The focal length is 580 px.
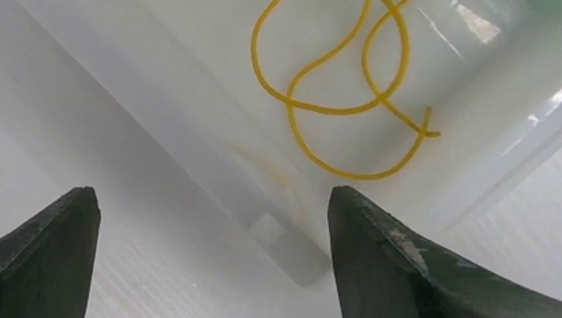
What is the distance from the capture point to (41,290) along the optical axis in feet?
0.318

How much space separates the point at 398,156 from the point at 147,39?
0.101 meters

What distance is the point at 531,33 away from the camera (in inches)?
8.10

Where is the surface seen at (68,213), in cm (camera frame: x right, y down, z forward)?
(-4.4, 1.1, 11.7)

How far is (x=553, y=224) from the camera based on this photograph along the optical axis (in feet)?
0.749

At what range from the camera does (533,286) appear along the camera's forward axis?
0.764 ft

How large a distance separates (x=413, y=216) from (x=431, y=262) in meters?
0.088

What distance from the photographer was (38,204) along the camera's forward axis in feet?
0.720

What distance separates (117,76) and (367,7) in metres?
0.106

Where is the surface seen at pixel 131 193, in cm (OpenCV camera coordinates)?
(-5.8, 1.3, 22.0)

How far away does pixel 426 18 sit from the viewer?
0.209 meters

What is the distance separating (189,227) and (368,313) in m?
0.122

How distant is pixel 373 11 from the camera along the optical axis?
0.208 meters

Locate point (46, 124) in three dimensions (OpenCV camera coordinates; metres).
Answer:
(-0.089, -0.013, 0.213)

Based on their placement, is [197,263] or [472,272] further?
[197,263]

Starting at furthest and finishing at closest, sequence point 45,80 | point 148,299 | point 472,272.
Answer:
point 148,299
point 45,80
point 472,272

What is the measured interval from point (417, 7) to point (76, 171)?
5.49 inches

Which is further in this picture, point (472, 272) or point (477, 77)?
point (477, 77)

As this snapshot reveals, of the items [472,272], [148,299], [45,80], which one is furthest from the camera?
[148,299]

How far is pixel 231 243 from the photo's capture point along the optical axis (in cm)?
22.6

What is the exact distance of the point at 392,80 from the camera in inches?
8.40

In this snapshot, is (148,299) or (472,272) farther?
(148,299)
